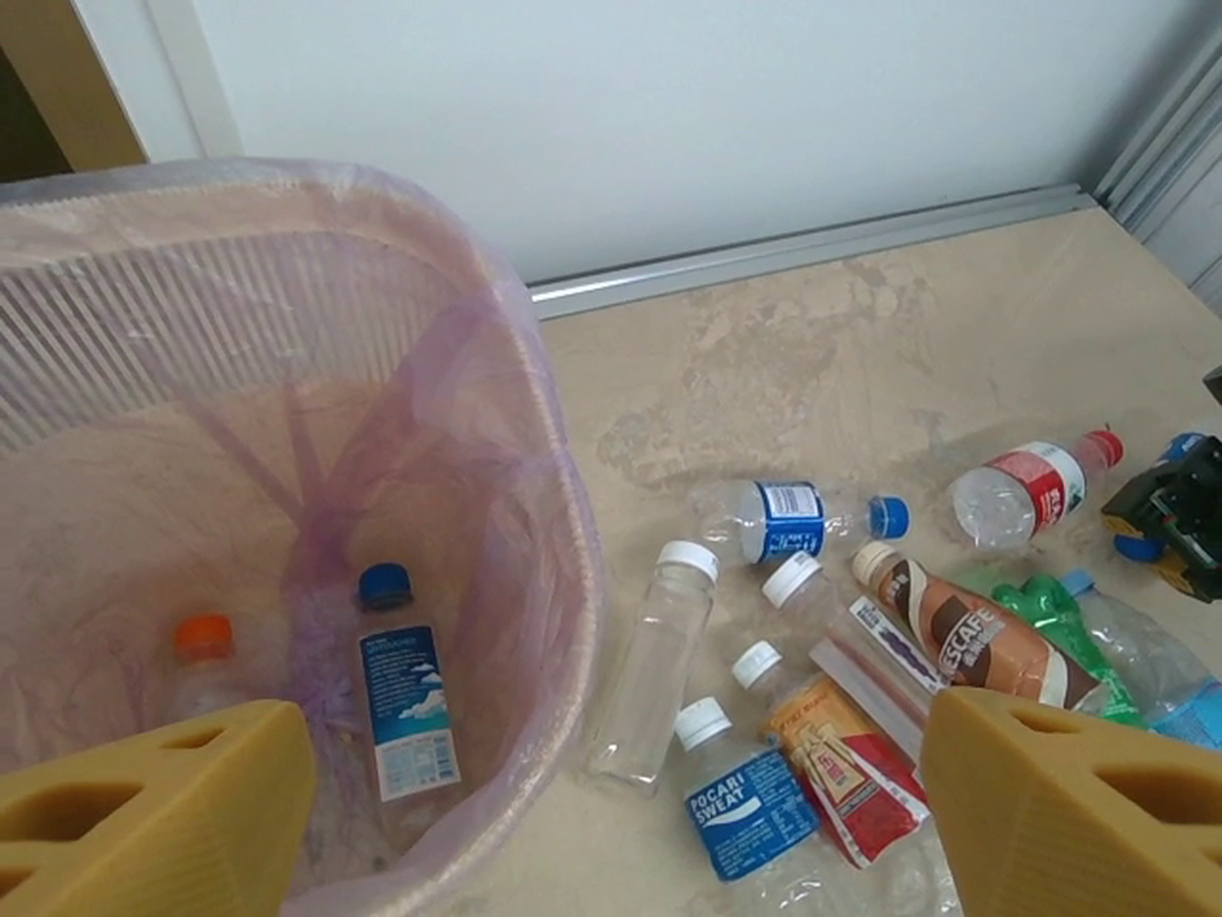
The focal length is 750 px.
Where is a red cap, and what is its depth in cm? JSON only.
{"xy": [1110, 444], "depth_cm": 59.0}
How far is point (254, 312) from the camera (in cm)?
29.2
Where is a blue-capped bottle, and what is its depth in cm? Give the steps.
Location: (749, 520)
Endpoints: (797, 482), (802, 551)
Apparent span = sqrt((802 - 797)^2 + (551 - 482)^2) = 69 px
Real span ≈ 4.7 cm
Distance from the camera = focal length * real span / apparent span = 750 * 4.7 / 69 = 51.1 cm
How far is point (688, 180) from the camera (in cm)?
70.8
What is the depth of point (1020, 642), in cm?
42.9
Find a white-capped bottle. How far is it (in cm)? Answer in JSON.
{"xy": [646, 696], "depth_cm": 41.8}
